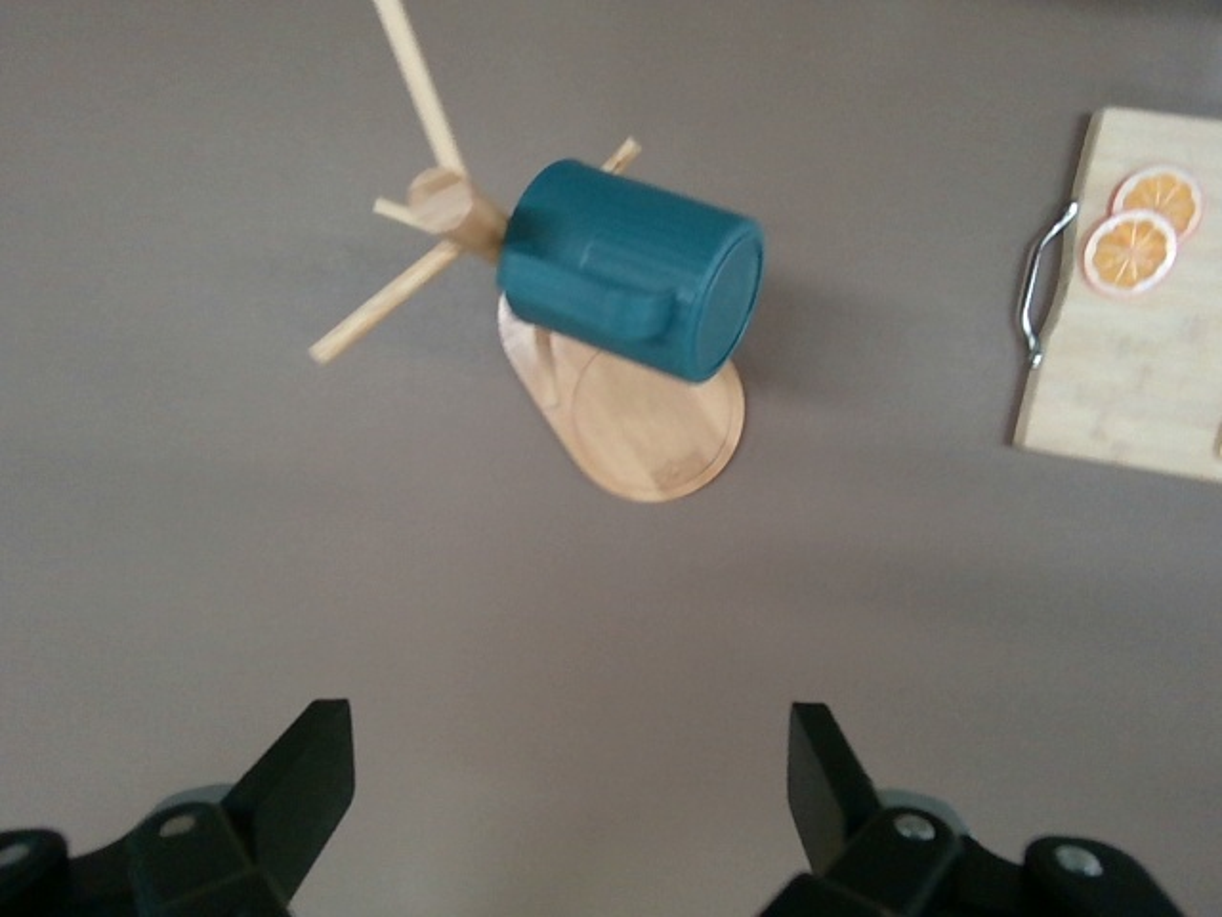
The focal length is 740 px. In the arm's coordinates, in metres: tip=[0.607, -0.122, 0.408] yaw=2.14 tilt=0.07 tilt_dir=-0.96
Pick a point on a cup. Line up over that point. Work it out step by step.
Cup: pixel (631, 268)
Where the gripper would land: (643, 499)
Gap right in the picture: about 0.008 m
Gap up in the picture: about 0.128 m
Picture right, in the arm's axes = (cos(yaw), sin(yaw)) = (cos(2.14), sin(2.14)) = (-0.539, 0.842)
Picture up, in the arm's axes = (-sin(yaw), cos(yaw)) = (-0.842, -0.539)
Move = gap right * picture right + gap up * picture up = 0.008 * (-0.539, 0.842) + 0.128 * (-0.842, -0.539) = (-0.112, -0.062) m
Goal = tip + move = (0.607, -0.122) + (-0.112, -0.062) = (0.495, -0.184) m
Distance to move = sqrt((-0.112)^2 + (-0.062)^2) = 0.128 m
Lined up already (within 0.02 m)? 0.128 >= 0.02, so no
